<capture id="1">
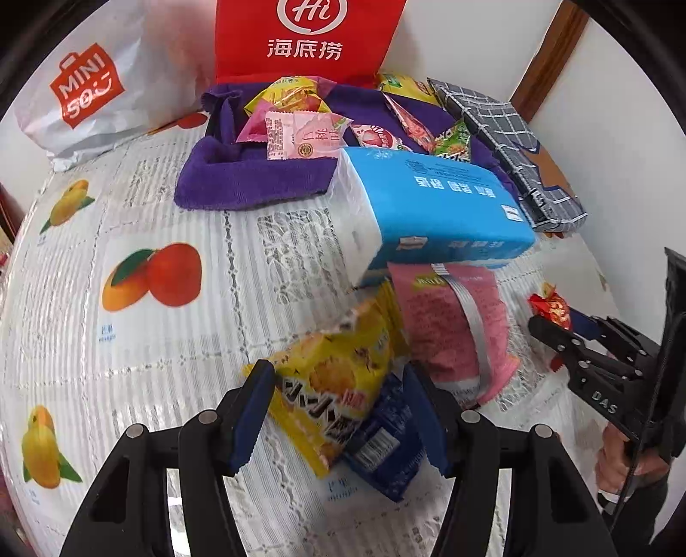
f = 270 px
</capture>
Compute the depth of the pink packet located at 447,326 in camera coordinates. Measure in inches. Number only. 5.2
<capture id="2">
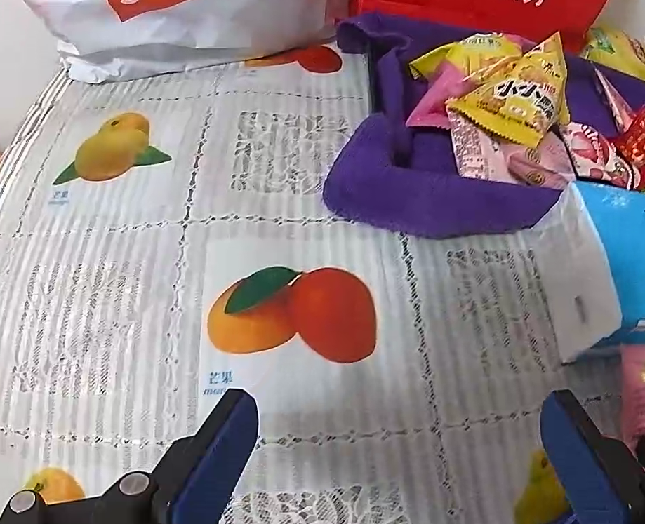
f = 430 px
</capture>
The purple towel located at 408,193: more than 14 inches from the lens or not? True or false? false
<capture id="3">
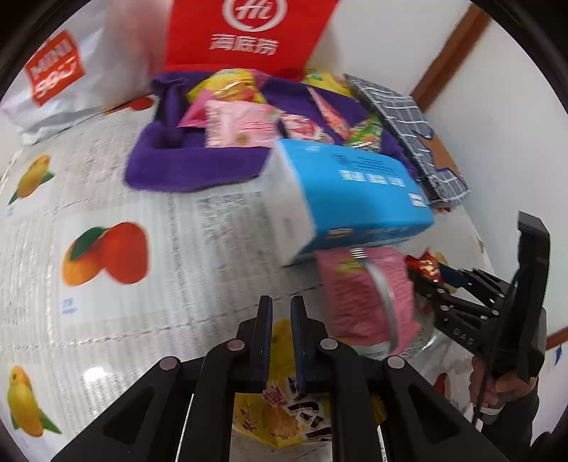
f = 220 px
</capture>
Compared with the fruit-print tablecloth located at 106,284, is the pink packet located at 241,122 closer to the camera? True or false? false
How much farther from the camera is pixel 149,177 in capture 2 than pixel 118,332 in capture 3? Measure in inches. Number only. 5.8
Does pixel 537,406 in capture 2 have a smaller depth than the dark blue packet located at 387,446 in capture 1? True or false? false
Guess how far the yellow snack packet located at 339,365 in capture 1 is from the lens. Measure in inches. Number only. 4.5
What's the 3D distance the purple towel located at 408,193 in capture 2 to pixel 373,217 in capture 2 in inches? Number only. 1.0
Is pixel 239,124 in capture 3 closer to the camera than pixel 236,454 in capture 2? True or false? false
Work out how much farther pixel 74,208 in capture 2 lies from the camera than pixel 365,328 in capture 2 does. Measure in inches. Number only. 1.3
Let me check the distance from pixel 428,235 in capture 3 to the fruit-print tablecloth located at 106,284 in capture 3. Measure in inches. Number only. 14.4
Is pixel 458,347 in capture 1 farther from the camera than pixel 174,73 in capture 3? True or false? false
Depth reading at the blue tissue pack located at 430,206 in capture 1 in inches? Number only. 5.9
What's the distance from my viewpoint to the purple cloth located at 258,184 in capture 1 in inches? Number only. 6.9
